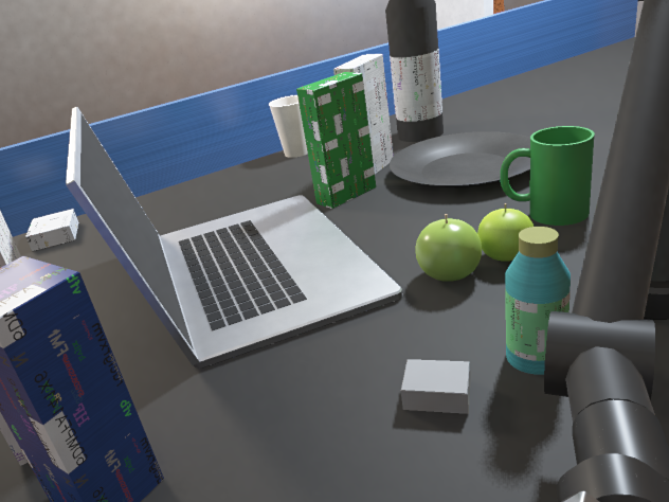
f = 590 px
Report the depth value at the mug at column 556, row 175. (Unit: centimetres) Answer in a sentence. It's roughly 72 cm from the lens.
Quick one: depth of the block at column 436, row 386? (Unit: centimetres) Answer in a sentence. The block at column 436, row 386 sits about 49 cm away.
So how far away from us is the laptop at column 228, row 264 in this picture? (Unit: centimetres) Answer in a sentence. I'd say 77 cm.
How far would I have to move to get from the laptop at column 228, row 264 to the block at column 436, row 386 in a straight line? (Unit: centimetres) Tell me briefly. Somewhere around 37 cm.
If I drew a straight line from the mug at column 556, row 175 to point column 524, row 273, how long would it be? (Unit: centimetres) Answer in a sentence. The distance is about 29 cm.
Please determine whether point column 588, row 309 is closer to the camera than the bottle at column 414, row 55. Yes.
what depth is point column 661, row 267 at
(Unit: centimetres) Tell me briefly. Roughly 55 cm from the viewpoint.
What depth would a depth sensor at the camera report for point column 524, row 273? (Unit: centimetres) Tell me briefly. 48 cm.
